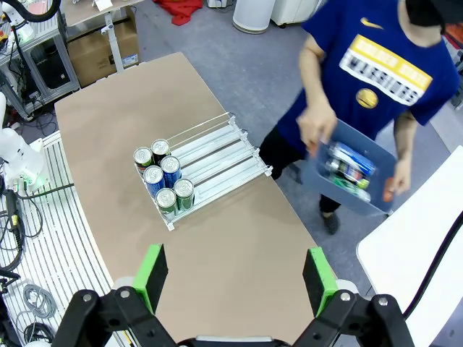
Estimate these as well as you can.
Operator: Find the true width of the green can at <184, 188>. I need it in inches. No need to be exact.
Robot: 2
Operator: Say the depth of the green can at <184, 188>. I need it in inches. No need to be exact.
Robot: 26
